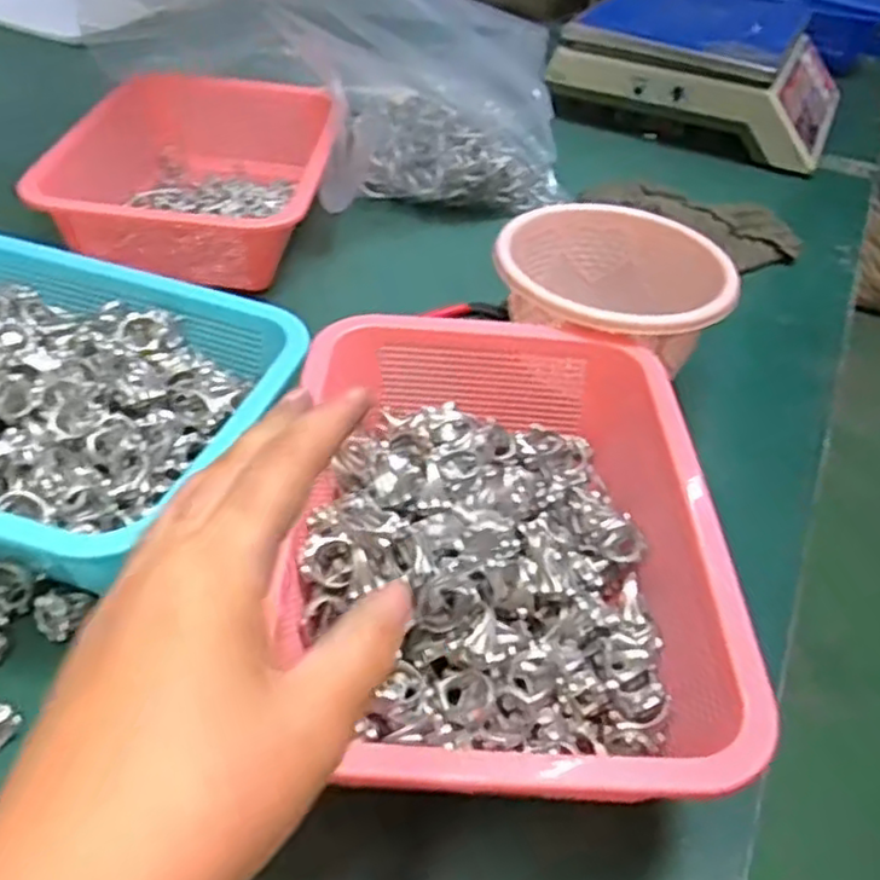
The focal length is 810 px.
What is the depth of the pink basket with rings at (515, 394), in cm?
38.8
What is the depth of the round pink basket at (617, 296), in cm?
53.3
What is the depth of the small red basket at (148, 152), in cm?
66.8
